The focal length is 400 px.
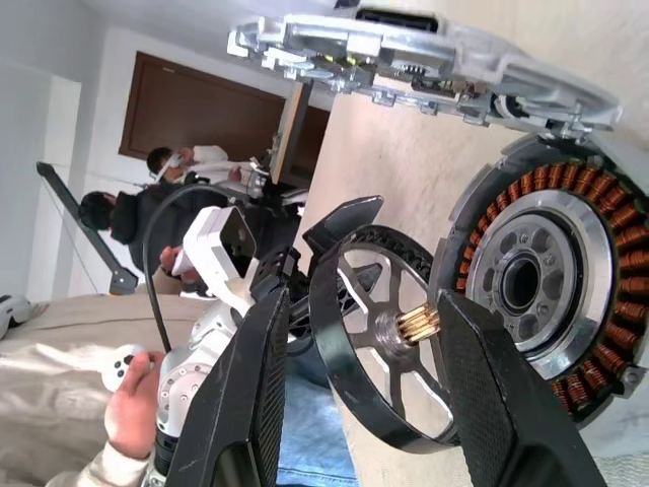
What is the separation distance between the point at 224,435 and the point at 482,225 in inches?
4.83

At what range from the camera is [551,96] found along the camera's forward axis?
0.083 metres

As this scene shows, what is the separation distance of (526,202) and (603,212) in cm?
2.8

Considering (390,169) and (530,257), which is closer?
(530,257)

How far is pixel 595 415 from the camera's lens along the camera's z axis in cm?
9.3

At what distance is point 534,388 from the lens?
0.064 metres

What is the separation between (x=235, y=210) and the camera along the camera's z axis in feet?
0.906

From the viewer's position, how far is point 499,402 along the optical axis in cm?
6.4

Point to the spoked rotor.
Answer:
(386, 334)

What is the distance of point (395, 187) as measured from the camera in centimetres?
31.3

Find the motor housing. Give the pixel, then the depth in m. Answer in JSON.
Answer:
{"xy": [537, 285], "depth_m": 0.117}

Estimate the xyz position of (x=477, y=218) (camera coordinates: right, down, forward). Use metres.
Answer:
(0.061, -0.009, 0.155)

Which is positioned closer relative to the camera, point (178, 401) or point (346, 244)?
point (346, 244)

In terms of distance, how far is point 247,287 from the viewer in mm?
277

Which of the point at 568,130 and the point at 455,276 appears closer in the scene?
the point at 568,130

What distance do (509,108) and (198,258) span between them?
0.211m

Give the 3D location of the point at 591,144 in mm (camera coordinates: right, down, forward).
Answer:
(72, -26, 105)

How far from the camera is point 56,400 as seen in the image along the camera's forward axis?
61.2 centimetres

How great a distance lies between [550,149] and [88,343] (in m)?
0.765
